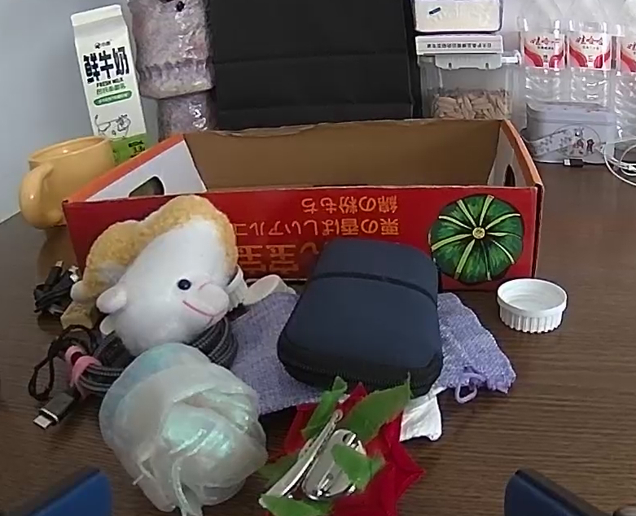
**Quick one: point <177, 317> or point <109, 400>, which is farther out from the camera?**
point <177, 317>

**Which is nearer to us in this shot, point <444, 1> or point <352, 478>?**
point <352, 478>

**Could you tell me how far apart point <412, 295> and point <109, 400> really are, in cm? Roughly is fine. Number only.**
15

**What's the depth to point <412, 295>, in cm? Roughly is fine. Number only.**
30

